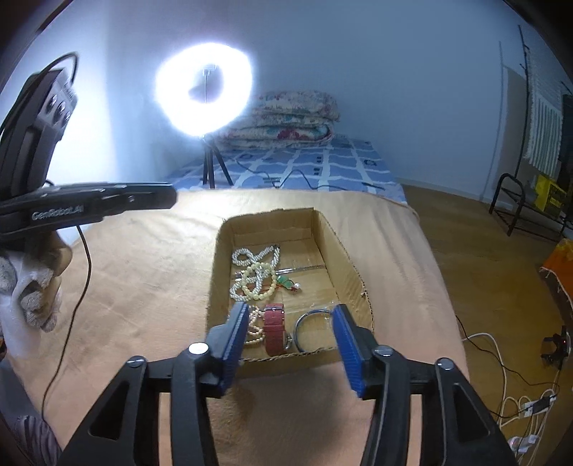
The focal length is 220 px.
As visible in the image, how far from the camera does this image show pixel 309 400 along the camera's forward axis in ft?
0.653

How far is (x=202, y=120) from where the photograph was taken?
0.543 meters

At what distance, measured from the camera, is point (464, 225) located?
1.067m

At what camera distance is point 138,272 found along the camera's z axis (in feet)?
1.195

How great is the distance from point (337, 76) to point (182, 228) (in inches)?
56.79

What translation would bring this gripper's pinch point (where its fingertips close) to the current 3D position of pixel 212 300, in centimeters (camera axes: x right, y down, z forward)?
(-8.9, 2.2, 11.3)

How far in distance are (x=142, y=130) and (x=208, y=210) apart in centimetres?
60.6

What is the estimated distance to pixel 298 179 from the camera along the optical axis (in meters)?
0.703

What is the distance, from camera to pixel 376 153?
3.467ft

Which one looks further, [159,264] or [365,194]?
[365,194]

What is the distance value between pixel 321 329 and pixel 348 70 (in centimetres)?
160.9

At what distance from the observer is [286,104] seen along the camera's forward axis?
931mm

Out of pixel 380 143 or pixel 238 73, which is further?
pixel 380 143

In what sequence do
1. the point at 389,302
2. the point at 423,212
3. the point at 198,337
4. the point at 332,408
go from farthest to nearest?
the point at 423,212 > the point at 389,302 > the point at 198,337 > the point at 332,408

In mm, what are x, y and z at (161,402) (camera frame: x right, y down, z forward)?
(-150, 183, 185)

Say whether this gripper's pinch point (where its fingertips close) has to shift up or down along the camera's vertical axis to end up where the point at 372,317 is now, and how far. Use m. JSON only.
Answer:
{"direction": "down", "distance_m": 0.033}

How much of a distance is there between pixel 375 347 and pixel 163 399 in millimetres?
258

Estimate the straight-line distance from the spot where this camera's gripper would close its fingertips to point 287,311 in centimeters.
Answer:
16.9

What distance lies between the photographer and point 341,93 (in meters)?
1.224

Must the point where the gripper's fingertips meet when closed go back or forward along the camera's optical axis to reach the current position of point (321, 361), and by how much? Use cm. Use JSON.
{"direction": "forward", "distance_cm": 8.2}

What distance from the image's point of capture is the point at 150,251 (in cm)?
41.6

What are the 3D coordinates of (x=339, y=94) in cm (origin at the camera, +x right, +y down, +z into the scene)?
(36.2, -107.7, 122.8)

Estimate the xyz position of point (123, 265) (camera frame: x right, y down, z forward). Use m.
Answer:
(-0.355, 0.035, 0.381)

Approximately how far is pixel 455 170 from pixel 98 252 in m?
2.189

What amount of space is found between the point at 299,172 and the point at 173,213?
0.472 meters

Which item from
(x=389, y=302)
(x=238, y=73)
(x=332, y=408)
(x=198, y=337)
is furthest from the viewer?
(x=238, y=73)
